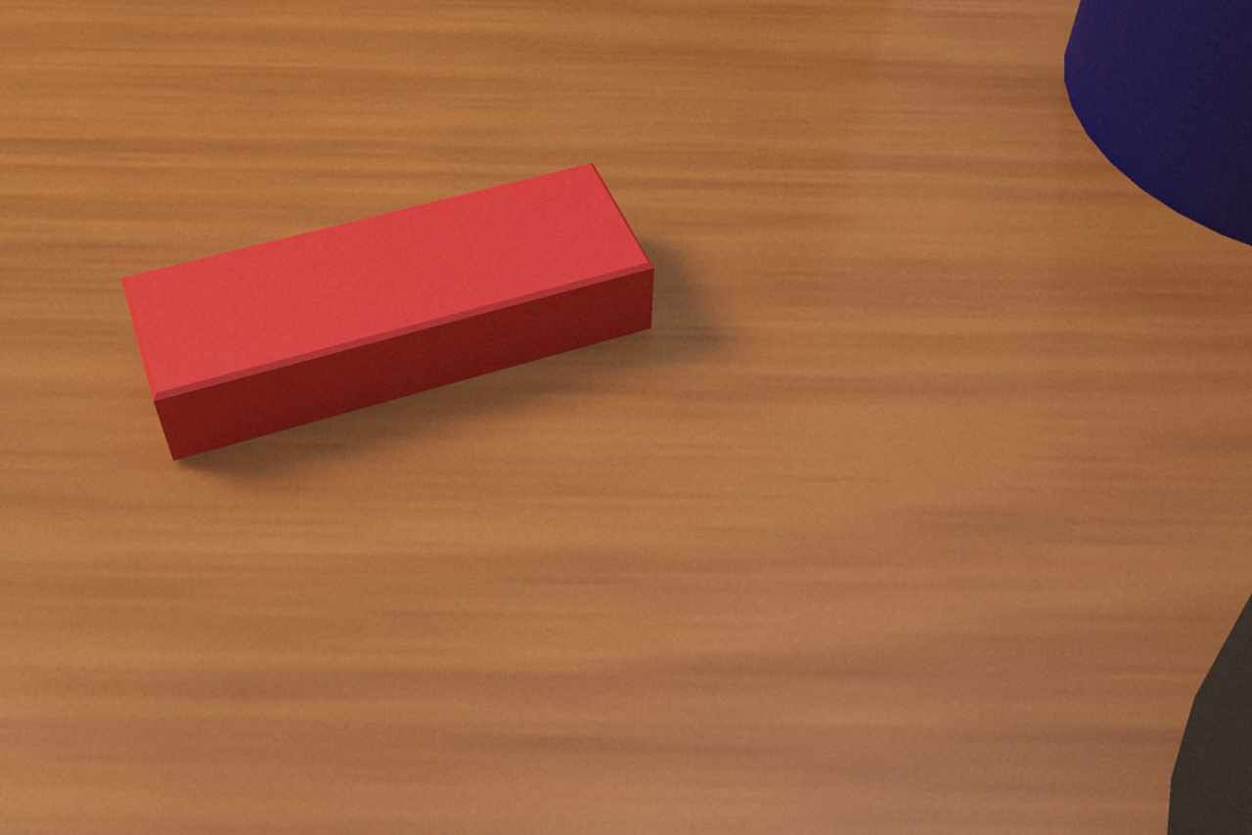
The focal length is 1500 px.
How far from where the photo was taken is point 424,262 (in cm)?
25.1

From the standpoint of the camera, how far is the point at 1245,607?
0.199 metres

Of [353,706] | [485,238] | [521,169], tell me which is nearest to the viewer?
[353,706]

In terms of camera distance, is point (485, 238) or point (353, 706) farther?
point (485, 238)

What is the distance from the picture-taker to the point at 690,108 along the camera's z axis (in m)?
0.305

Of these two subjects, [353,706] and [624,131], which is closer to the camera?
[353,706]

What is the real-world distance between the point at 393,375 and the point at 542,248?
0.108ft

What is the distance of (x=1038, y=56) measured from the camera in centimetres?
31.9

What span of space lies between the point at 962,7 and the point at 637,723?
191 millimetres

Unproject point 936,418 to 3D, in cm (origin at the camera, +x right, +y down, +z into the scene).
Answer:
(5.2, 0.0, 25.3)

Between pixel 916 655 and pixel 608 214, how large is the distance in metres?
0.092

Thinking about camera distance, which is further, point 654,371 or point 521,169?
point 521,169

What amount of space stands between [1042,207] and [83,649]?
18.8 centimetres

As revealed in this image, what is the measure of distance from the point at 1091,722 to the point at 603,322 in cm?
10.2

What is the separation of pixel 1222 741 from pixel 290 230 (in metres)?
0.181

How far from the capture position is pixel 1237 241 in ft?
0.927

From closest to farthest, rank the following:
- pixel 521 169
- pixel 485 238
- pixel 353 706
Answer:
pixel 353 706, pixel 485 238, pixel 521 169

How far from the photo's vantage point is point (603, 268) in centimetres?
25.1

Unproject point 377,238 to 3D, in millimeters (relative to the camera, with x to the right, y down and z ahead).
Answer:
(-42, -30, 254)

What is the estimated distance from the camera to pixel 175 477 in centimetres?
24.1

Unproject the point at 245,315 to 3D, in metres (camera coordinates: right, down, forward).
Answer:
(-0.061, -0.016, 0.242)

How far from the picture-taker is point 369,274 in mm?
249

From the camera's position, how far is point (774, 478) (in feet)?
0.799
